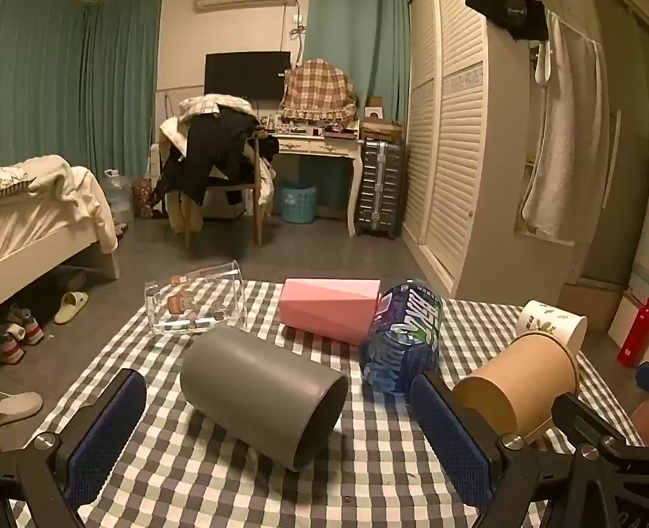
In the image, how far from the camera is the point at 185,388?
7.51 inches

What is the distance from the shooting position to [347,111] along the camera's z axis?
232.9 centimetres

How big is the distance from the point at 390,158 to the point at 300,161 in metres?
0.771

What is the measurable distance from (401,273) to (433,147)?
30.73 inches

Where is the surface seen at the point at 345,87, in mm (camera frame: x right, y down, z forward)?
(210, -1392, 2299)

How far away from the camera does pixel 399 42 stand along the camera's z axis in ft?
7.108

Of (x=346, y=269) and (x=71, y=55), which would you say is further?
(x=71, y=55)

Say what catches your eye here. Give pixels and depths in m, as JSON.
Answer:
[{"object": "checkered table", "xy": [237, 526], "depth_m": 0.133}]

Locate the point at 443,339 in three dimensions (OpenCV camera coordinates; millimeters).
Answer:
(138, 83, 346)

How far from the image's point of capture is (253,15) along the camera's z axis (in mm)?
2154

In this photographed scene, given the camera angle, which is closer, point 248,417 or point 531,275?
point 248,417

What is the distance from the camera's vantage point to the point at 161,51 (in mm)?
2294

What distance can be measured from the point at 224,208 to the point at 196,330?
2.158 meters

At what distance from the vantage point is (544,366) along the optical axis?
18.7 cm

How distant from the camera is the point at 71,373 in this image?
0.777 metres

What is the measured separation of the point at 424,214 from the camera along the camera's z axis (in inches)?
76.39

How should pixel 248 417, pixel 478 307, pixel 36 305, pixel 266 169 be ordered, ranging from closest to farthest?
pixel 248 417
pixel 478 307
pixel 36 305
pixel 266 169

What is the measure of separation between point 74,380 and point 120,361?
843mm
